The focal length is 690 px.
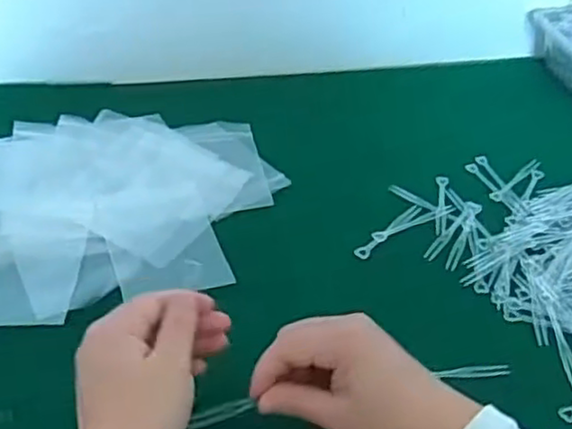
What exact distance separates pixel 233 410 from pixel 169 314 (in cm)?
6.7

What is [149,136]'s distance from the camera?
63.5 centimetres

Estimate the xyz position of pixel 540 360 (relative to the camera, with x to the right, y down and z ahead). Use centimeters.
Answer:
(18.4, 10.5, 47.5)

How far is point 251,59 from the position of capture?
998mm

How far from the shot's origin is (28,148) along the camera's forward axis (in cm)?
59.9

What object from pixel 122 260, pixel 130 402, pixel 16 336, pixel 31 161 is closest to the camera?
pixel 130 402

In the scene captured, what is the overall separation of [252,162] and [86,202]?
0.473 feet

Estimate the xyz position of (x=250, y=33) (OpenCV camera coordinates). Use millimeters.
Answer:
(-45, -247, 994)

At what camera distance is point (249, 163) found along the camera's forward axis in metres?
0.621

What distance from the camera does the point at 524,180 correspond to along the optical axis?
630 mm

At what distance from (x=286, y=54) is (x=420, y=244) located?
0.524m

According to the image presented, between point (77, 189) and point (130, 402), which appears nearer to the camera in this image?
point (130, 402)

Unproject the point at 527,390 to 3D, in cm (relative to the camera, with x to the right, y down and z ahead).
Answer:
(16.8, 12.3, 45.7)

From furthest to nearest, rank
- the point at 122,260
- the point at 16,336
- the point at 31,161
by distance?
the point at 31,161 > the point at 122,260 > the point at 16,336

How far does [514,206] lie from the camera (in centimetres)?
60.0

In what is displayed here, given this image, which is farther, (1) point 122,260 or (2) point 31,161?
(2) point 31,161

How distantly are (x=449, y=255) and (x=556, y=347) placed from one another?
11.5 centimetres

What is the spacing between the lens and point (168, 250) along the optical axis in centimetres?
54.5

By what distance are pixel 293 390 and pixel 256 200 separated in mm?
228

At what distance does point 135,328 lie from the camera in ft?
1.284

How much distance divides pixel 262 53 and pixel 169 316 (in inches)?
26.14

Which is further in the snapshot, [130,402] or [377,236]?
[377,236]

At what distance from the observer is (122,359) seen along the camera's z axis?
0.372 meters
